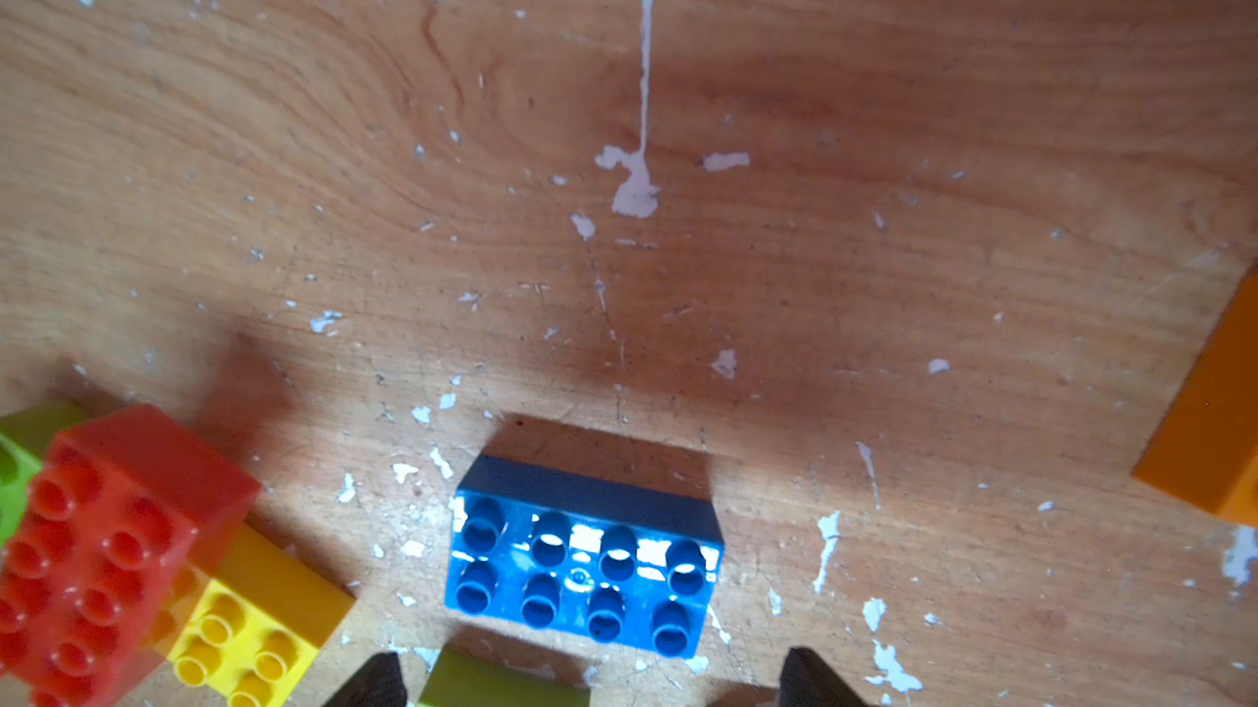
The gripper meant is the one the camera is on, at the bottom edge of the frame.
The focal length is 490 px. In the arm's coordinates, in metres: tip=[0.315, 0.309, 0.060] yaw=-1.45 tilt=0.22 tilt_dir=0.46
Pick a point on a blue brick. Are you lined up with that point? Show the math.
Blue brick: at (585, 570)
Spot straight below the gripper: (606, 603)
Error right in the image: about -0.005 m
Error up in the image: about 0.007 m
Image right, in the arm's axes = (cos(yaw), sin(yaw)) = (cos(-1.45), sin(-1.45)) = (0.121, -0.993)
Image up, in the arm's axes = (-sin(yaw), cos(yaw)) = (0.993, 0.121)
Move = error right * image right + error up * image up = -0.005 * (0.121, -0.993) + 0.007 * (0.993, 0.121) = (0.006, 0.006) m
New position = tip + move = (0.315, 0.309) + (0.006, 0.006) = (0.321, 0.315) m
Distance to move = sqrt(0.006^2 + 0.006^2) = 0.008 m
Lined up (within 0.02 m)? 0.008 < 0.02, so yes
